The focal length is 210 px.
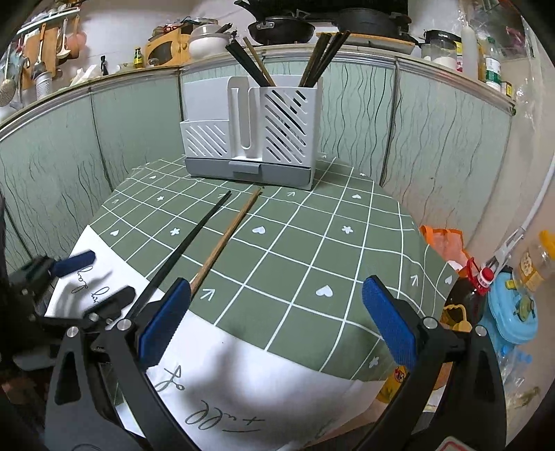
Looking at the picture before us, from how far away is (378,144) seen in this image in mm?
591

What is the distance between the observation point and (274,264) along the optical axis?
21.5 cm

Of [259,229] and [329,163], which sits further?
[329,163]

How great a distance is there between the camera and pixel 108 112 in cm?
53.3

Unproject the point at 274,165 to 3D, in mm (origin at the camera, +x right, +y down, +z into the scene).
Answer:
(-1, -88, 328)

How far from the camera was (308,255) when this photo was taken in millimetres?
225

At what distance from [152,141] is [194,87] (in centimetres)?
63.9

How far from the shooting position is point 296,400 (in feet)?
0.365

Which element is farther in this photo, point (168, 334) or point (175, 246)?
point (175, 246)

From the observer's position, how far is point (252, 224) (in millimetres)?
266

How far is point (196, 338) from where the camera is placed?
0.147 meters

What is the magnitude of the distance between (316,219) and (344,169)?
0.200 m

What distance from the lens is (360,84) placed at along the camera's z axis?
20.21 inches

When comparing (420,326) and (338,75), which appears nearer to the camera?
(420,326)

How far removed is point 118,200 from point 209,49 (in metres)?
0.753

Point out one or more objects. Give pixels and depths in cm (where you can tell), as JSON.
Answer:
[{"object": "orange bag", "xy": [443, 243], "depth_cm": 51.5}, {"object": "blue container", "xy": [513, 305]}, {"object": "holder", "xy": [250, 135], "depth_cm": 31.6}]

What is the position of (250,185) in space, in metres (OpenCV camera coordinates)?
(-0.041, -0.061, 0.355)

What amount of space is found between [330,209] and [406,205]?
0.503m
